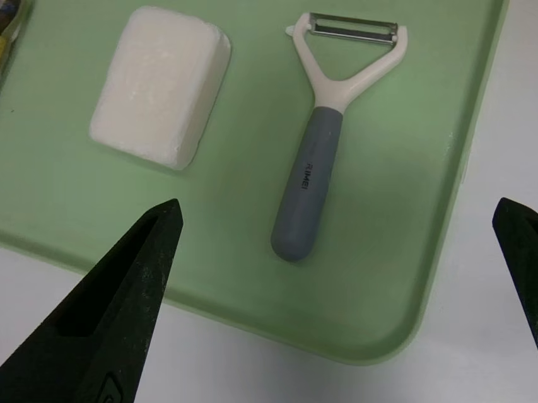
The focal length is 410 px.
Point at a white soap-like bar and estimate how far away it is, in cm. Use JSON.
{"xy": [173, 52], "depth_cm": 22.7}
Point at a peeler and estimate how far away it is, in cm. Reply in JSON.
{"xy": [293, 237], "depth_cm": 21.3}
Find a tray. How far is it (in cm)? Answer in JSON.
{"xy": [49, 193], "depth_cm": 26.5}
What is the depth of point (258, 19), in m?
0.250
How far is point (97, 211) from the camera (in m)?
0.258
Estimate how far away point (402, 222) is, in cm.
22.6
